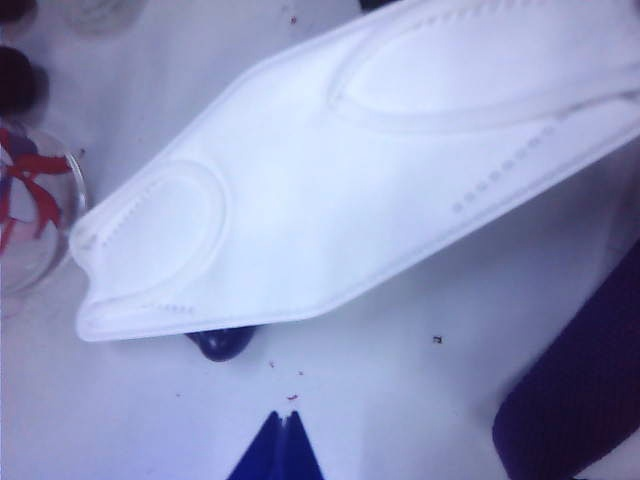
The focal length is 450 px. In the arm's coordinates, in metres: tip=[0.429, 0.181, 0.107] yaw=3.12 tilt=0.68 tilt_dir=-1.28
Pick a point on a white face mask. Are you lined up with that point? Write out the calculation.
White face mask: at (370, 145)
Going straight down, the gripper lands at: (351, 359)
Offset right in the picture ≈ 0.013 m
Offset up in the picture ≈ 0.068 m
Picture right, in the arm's axes = (cos(yaw), sin(yaw)) = (cos(3.12), sin(3.12)) = (-1.000, 0.022)
Picture up, in the arm's axes = (-sin(yaw), cos(yaw)) = (-0.022, -1.000)
Move = offset right × picture right + offset up × picture up = 0.013 × (-1.000, 0.022) + 0.068 × (-0.022, -1.000) = (-0.014, -0.068) m
Goal = tip + move = (0.429, 0.181) + (-0.014, -0.068) = (0.415, 0.113) m
Length of the move = √((-0.014)² + (-0.068)²) = 0.069 m
Lined up (within 0.02 m)? 0.069 ≥ 0.02, so no
